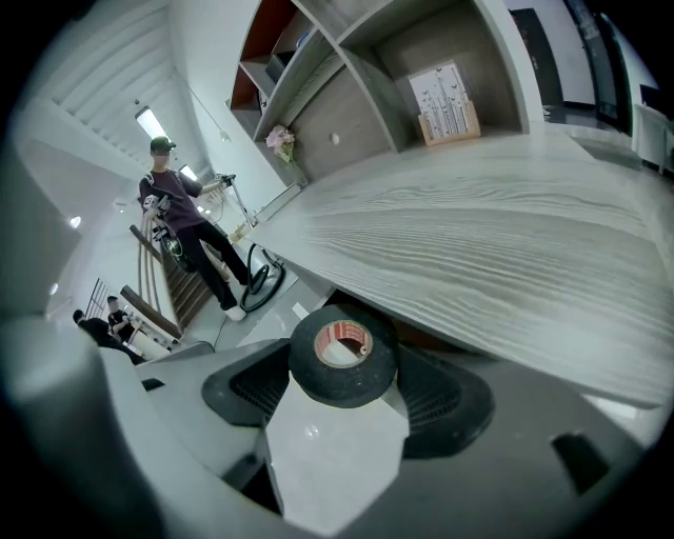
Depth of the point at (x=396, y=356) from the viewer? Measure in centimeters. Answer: 8.3 cm.
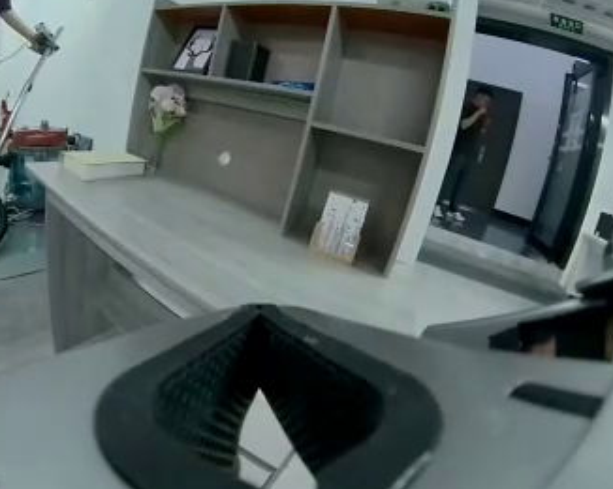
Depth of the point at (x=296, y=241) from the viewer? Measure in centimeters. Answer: 66.7 cm.
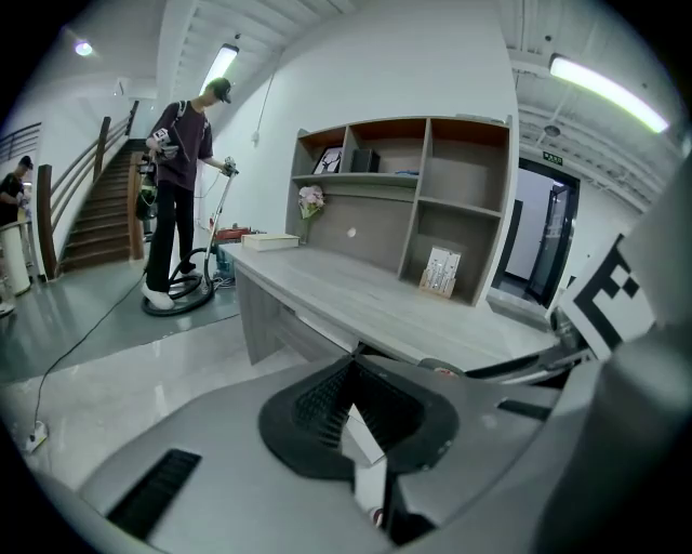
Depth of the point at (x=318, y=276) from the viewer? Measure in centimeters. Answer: 45.2 cm.
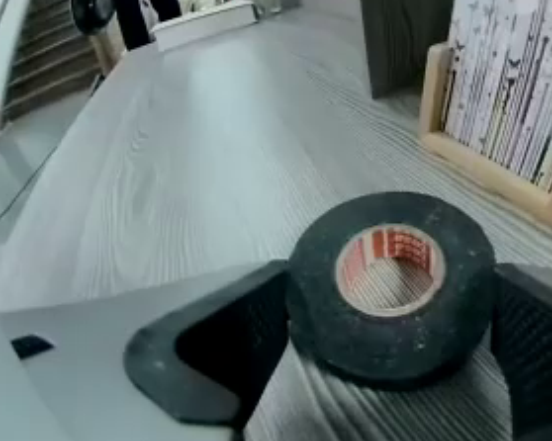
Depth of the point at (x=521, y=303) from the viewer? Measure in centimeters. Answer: 6.3 cm.
